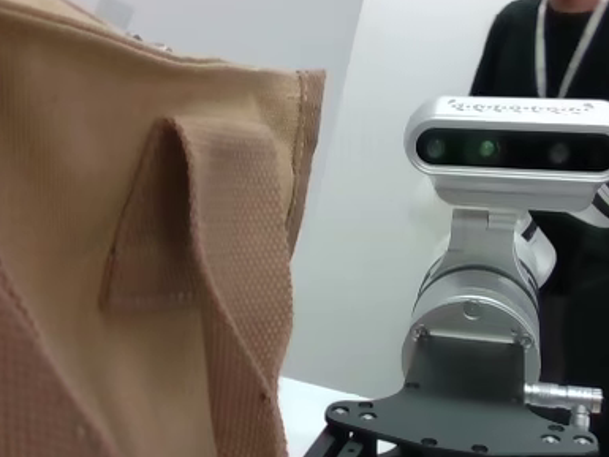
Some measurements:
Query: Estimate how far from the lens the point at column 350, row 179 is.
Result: The point at column 350, row 179 sits about 189.8 cm away.
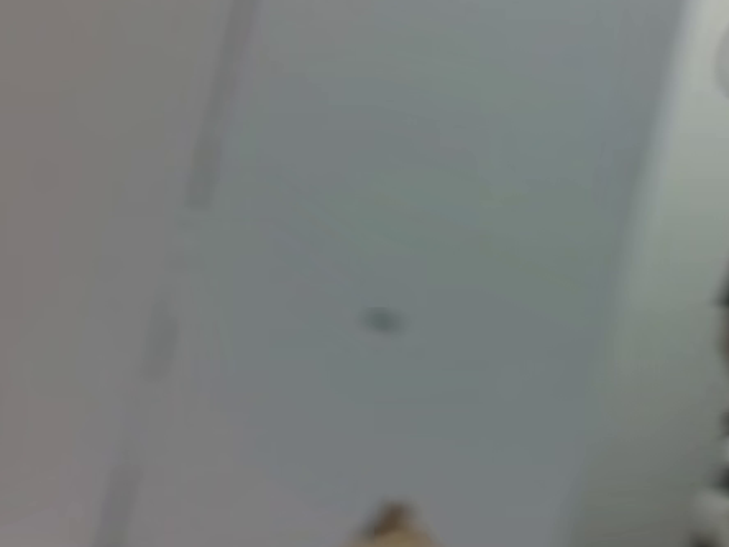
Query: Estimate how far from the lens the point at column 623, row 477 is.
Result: The point at column 623, row 477 sits about 165.8 cm away.
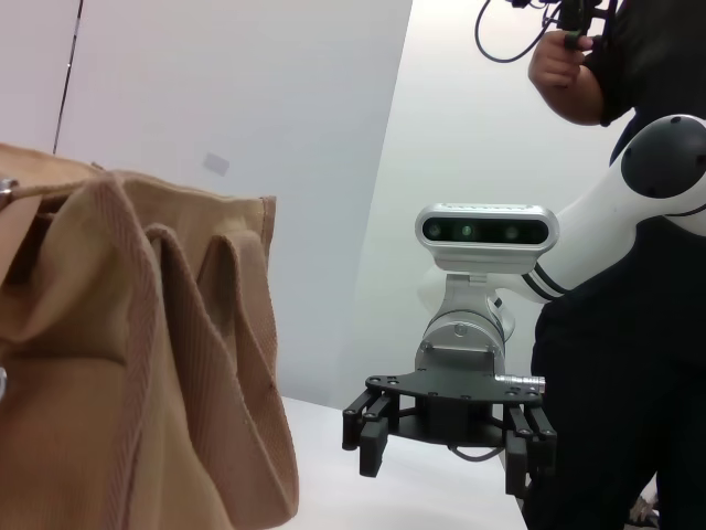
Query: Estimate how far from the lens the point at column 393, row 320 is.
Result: The point at column 393, row 320 sits about 192.2 cm away.
